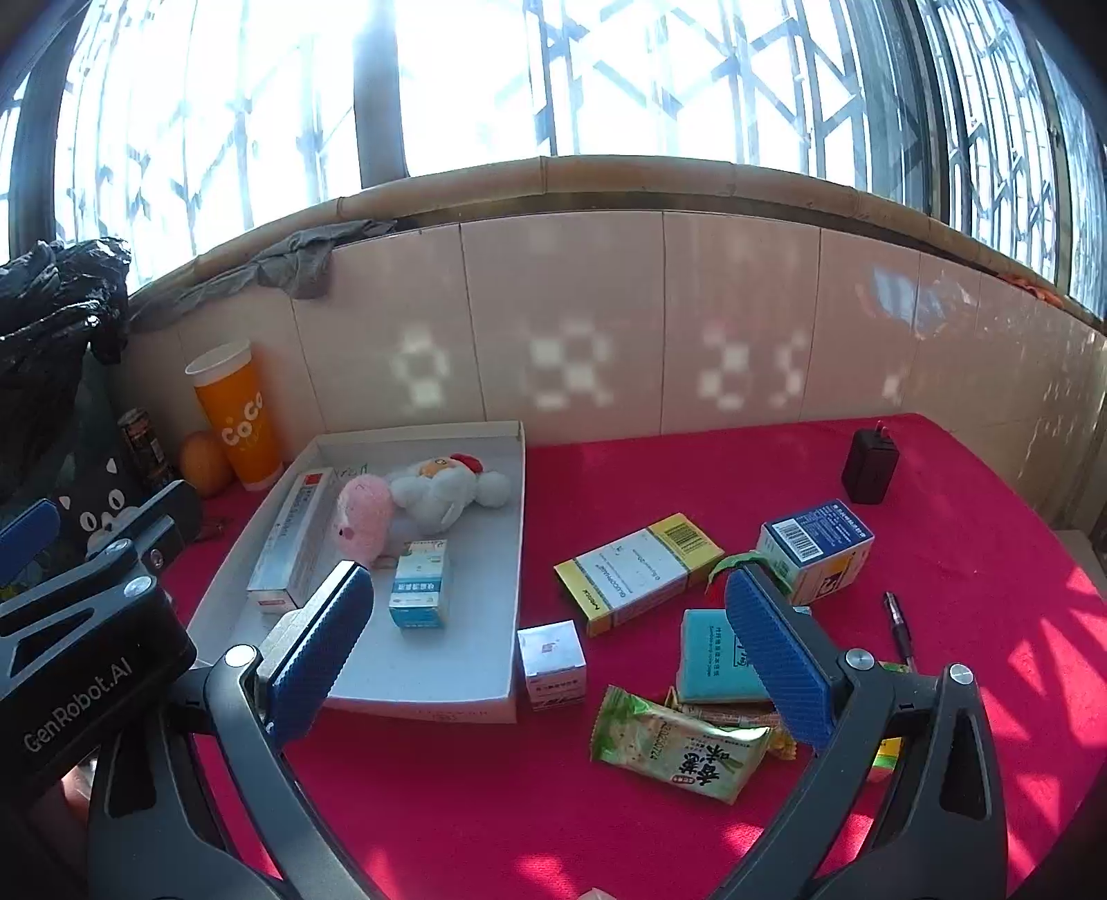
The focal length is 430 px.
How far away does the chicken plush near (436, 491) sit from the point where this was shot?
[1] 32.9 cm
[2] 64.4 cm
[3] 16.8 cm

[1]

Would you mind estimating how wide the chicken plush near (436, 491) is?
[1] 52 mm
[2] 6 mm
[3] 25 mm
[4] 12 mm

[1]

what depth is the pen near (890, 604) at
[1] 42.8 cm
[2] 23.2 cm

[2]

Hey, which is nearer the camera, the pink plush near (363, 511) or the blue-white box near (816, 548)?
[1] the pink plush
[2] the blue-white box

[2]

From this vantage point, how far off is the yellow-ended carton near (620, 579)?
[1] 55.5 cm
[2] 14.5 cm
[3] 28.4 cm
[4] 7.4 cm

[3]

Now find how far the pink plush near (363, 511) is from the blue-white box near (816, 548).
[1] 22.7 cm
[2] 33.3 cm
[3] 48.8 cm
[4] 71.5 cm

[2]

